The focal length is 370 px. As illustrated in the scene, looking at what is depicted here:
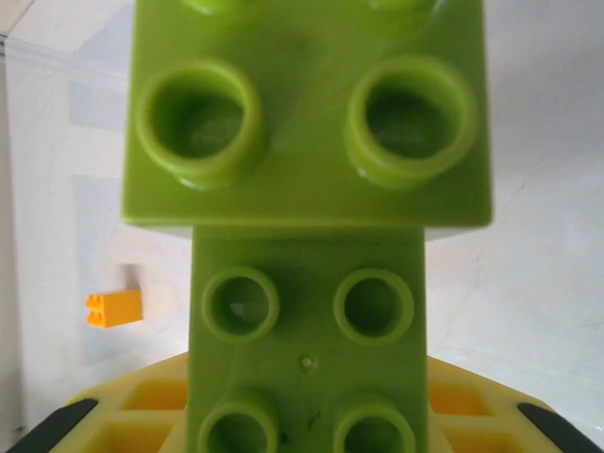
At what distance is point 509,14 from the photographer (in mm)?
162

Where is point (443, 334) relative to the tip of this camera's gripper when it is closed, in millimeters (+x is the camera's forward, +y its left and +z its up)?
(91, -70, -21)

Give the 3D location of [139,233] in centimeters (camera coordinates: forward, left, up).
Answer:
(37.1, 16.2, -0.7)

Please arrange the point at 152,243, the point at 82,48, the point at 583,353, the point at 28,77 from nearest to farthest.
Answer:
the point at 583,353 → the point at 152,243 → the point at 82,48 → the point at 28,77

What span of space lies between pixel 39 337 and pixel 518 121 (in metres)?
0.71

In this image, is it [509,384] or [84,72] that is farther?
[84,72]

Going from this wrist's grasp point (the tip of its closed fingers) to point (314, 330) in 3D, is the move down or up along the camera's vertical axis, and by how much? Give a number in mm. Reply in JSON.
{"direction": "up", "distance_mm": 18}

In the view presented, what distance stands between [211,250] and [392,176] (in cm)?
3.0

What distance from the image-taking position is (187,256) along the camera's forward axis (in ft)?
1.05

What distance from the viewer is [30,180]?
1.921 feet

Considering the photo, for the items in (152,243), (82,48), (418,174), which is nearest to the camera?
(418,174)

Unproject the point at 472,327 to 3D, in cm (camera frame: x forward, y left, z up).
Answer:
(17.6, -8.2, -4.8)

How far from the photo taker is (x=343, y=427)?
0.05 metres

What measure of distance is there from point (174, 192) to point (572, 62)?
174 millimetres

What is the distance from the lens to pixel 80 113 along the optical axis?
45.2cm

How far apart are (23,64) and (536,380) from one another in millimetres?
766

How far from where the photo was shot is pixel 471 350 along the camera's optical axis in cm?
17.7

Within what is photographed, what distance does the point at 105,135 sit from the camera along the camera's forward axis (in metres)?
0.41

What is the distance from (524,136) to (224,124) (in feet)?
0.53

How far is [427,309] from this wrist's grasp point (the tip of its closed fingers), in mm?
115

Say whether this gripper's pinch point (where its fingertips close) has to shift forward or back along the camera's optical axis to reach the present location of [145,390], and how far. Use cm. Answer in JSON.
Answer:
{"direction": "back", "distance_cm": 2.3}

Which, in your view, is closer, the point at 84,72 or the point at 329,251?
the point at 329,251

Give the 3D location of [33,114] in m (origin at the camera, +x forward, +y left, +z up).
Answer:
(0.566, 0.411, 0.173)

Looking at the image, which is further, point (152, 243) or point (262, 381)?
point (152, 243)

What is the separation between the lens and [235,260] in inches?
2.18

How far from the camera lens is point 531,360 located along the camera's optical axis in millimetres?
161

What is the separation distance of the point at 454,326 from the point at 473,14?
0.544 ft
